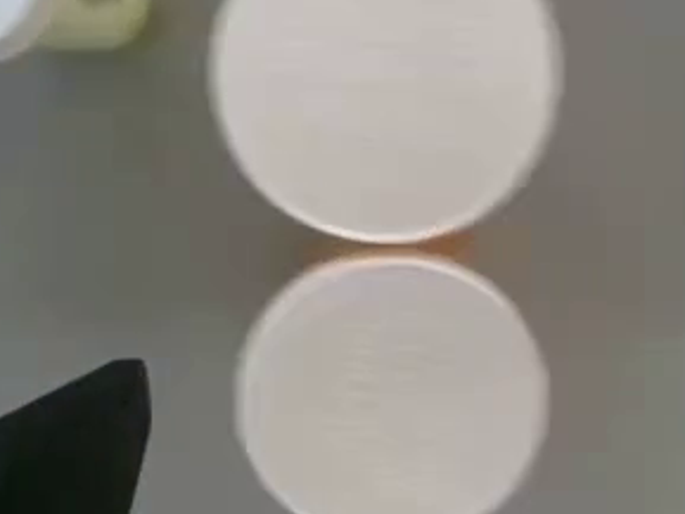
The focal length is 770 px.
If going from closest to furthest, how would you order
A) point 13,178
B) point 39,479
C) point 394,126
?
point 39,479
point 394,126
point 13,178

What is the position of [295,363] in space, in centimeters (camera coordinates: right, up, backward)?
(-0.6, -1.5, -10.6)

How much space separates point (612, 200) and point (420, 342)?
0.307 feet

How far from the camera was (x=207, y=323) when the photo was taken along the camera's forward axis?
0.193 metres

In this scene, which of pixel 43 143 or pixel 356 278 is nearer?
pixel 356 278

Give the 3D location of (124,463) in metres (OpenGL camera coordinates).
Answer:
(-0.027, -0.026, -0.098)

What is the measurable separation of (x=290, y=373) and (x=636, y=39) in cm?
11.6

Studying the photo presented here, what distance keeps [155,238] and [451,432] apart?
108mm

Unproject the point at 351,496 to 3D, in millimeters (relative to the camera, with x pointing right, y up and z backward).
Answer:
(1, -33, -107)

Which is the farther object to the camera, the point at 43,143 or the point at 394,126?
the point at 43,143

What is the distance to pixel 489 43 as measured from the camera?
99 mm

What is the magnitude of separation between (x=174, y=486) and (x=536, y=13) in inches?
6.17

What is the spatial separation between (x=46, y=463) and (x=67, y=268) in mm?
121

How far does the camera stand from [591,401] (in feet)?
0.619

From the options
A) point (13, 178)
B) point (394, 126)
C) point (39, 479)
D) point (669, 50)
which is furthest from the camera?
point (13, 178)

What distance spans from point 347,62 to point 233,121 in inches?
0.67

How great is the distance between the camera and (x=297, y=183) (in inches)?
4.07

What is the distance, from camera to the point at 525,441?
0.341 feet

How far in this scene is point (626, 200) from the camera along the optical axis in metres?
0.177

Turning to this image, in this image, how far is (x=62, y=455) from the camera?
8.3 centimetres

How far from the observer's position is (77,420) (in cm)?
8.6

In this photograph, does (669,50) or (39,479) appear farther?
(669,50)

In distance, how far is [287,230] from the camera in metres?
0.186
